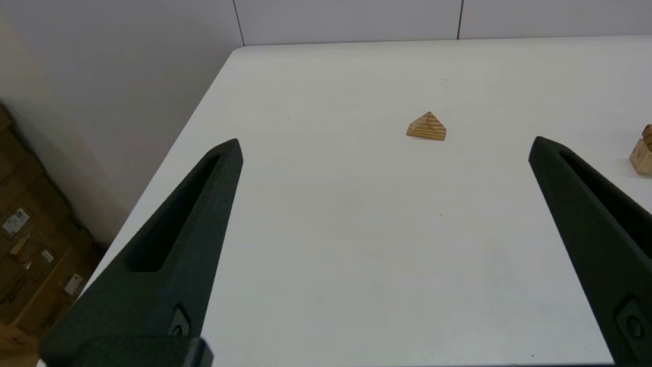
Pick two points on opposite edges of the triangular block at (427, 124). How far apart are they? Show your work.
Actual span: about 4.1 cm
Edge pixels: (412, 122), (444, 127)
Span in pixels = sqrt((444 - 412)^2 + (127 - 122)^2) = 32 px
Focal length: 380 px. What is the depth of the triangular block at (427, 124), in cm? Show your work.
Distance = focal length * actual span / span in pixels = 380 * 4.1 / 32 = 48.7 cm
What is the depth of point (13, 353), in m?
1.035
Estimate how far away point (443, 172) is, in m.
0.431
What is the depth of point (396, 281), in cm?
32.9
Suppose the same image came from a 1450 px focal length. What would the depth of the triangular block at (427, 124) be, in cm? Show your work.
Distance = focal length * actual span / span in pixels = 1450 * 4.1 / 32 = 185.8 cm
